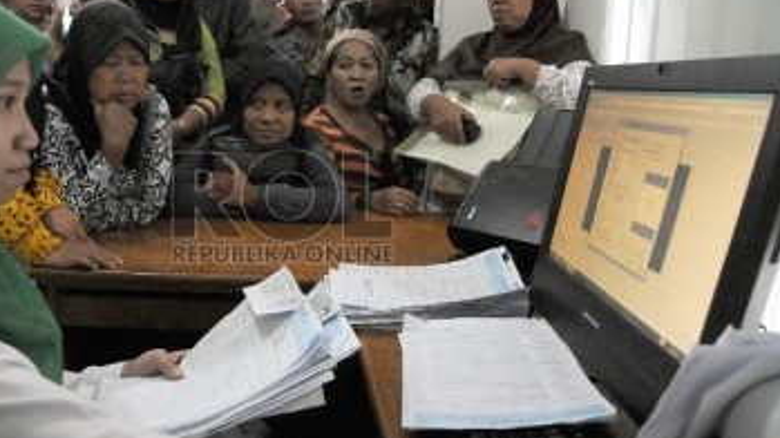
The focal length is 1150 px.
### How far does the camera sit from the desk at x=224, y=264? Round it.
It's roughly 234 centimeters from the lens.

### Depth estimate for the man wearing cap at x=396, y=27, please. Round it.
I'd say 354 centimeters.

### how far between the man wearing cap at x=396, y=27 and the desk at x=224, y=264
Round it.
The distance is about 145 centimeters.

